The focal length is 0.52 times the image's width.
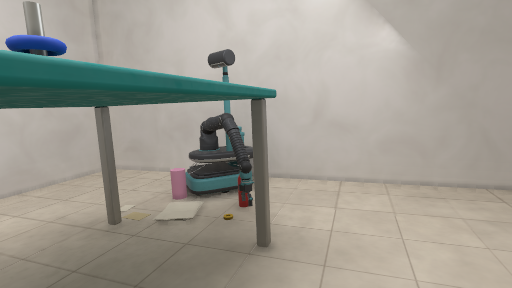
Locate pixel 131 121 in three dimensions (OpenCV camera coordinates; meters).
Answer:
(-1.395, -0.252, 3.077)

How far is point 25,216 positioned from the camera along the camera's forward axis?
73.14 inches

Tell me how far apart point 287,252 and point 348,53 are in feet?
5.454

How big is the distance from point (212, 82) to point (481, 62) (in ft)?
6.971

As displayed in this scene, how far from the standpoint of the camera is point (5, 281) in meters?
1.137

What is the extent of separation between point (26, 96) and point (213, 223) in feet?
4.199

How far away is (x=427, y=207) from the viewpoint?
172.8cm

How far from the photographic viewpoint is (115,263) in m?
1.238

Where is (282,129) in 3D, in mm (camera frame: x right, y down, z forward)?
(240, -132, 2492)

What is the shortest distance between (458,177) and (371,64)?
108.0 centimetres

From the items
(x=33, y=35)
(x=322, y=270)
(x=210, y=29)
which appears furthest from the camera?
(x=210, y=29)

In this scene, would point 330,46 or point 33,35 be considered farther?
point 330,46

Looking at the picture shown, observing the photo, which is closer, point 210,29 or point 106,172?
point 106,172

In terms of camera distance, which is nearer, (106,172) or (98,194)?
(106,172)

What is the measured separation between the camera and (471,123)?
78.67 inches

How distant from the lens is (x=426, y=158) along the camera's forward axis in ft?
6.987

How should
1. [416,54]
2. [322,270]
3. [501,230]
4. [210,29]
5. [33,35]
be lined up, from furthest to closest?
1. [210,29]
2. [416,54]
3. [501,230]
4. [322,270]
5. [33,35]

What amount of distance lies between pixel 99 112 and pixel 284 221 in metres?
1.229

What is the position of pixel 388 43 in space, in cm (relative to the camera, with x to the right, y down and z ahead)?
(101.6, -77.1, 210.6)

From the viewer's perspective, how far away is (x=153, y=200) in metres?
2.077

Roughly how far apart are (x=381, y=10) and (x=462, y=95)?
0.864m

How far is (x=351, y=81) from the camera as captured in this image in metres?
2.235

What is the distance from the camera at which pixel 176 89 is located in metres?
0.573
